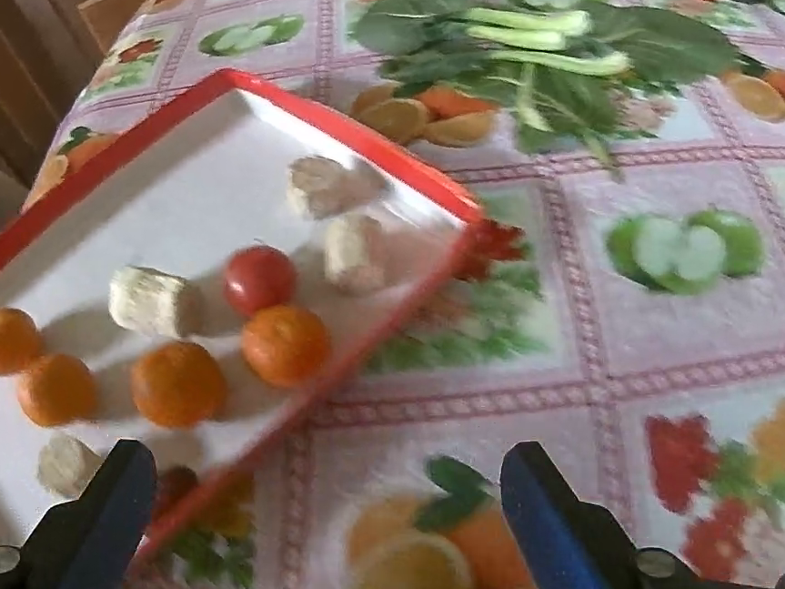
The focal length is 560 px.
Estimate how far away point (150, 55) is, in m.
0.415
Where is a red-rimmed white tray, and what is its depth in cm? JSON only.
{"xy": [187, 187], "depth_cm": 30.7}
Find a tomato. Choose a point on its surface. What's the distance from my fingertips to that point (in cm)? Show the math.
Where the fingertips would meet: pixel (326, 454), depth: about 12.9 cm
Tomato: pixel (258, 274), depth: about 22.7 cm
Forward = object depth - fingertip depth = 22.7 - 12.9 = 9.8 cm
Right of the fingertips: about -2.7 cm
Down from the fingertips: about -4.7 cm
Straight-line distance = sqrt(forward^2 + right^2 + down^2) = sqrt(9.8^2 + (-2.7)^2 + (-4.7)^2) = 11.2 cm
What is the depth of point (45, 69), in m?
1.181
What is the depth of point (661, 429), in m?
0.182
